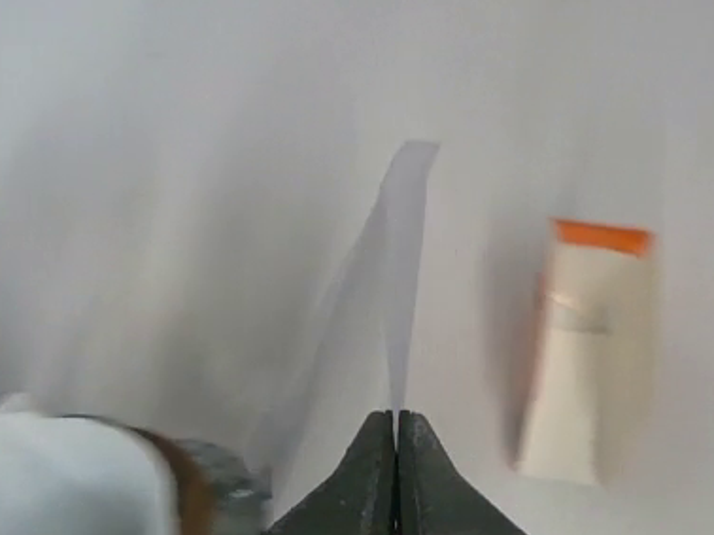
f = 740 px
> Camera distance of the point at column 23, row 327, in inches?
20.9 in.
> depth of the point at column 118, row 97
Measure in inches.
23.2 in.
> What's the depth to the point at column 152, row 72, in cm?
59.5 cm.
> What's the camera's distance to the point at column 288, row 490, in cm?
47.3 cm.
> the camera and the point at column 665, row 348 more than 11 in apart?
Yes.
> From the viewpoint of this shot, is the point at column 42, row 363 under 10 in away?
No.
